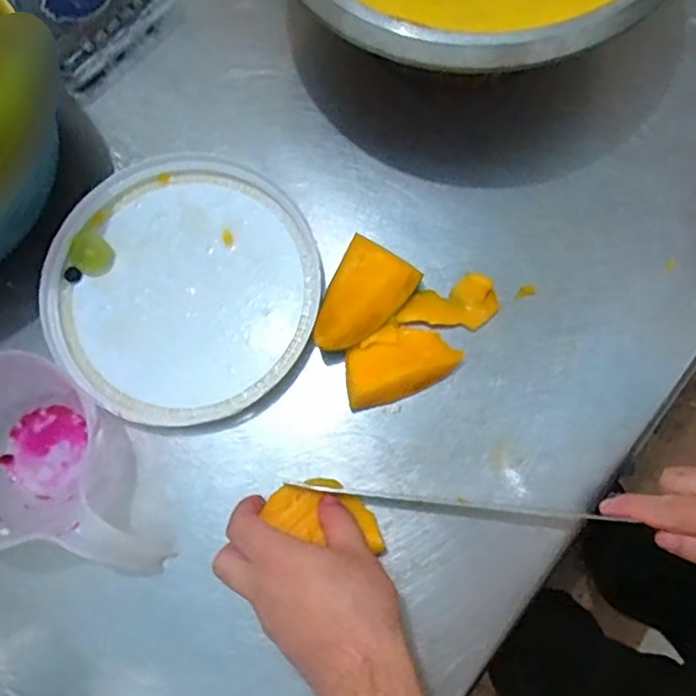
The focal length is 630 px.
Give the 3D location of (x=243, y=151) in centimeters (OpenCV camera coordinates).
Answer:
(-8.4, -15.8, 50.7)

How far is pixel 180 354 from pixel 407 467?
0.19 meters

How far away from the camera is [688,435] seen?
1.29 meters

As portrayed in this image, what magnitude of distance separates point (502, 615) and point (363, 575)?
0.13m

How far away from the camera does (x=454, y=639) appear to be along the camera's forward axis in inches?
16.95

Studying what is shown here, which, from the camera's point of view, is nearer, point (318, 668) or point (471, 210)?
point (318, 668)

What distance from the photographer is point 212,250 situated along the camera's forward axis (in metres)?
0.49

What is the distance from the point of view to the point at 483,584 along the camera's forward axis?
44.0cm

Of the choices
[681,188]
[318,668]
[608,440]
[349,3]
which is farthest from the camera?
[681,188]

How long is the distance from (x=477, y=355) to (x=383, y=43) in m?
0.22

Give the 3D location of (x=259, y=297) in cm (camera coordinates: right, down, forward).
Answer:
(-6.8, -3.9, 48.3)

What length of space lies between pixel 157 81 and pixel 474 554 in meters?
0.45

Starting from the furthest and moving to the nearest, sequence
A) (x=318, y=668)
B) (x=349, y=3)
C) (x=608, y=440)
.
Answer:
(x=608, y=440), (x=349, y=3), (x=318, y=668)

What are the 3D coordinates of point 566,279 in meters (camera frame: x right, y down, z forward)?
(0.166, -0.052, 0.479)

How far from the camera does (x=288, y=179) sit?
50.0 cm

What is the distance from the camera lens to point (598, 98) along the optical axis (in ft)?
1.68

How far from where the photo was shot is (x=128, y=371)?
1.550ft

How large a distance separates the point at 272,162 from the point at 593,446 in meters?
0.33

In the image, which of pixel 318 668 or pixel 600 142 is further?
pixel 600 142

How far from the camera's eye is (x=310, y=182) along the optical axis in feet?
1.64

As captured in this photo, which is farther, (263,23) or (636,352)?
(263,23)

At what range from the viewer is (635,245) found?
485mm

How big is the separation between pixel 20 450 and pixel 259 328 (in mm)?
197
